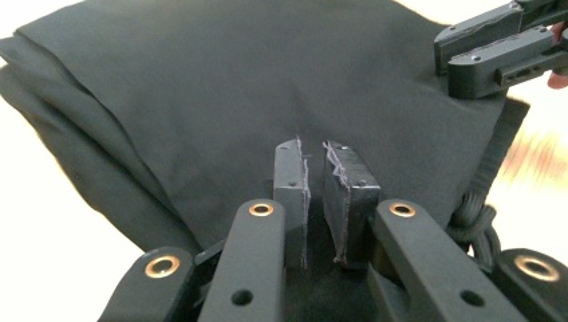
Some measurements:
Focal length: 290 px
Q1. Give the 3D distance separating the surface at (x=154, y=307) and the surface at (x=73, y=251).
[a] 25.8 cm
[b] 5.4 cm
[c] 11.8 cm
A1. c

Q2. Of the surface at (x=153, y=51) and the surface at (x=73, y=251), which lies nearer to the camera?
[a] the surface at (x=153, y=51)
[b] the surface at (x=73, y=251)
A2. b

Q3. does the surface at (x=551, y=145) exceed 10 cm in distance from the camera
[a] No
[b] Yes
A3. b

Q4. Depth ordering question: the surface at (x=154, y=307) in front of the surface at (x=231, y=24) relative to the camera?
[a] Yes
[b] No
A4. a

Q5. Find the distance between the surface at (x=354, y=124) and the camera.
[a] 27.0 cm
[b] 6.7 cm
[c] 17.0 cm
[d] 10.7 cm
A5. c

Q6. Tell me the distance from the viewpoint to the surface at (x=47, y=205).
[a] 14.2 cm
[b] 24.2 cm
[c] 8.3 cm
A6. a

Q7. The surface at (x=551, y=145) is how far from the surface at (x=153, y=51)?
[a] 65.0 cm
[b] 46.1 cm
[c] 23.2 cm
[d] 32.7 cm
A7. d

